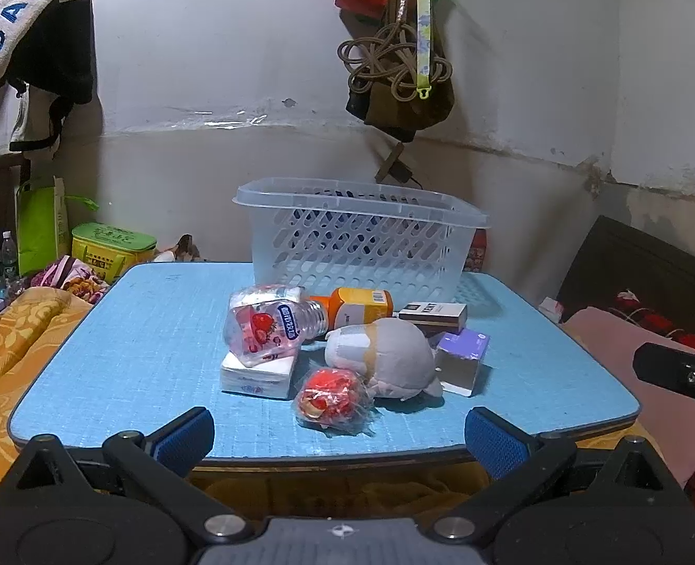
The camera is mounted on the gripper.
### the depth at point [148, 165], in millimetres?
About 1078 millimetres.

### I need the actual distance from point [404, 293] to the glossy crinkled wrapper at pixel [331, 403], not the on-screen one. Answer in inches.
~8.6 inches

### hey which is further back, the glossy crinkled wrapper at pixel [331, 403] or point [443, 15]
It's point [443, 15].

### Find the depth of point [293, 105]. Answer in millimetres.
The depth is 1082 millimetres.

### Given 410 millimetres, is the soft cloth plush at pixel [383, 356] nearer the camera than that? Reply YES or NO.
YES.

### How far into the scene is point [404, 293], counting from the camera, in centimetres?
It's 43.8 centimetres away.

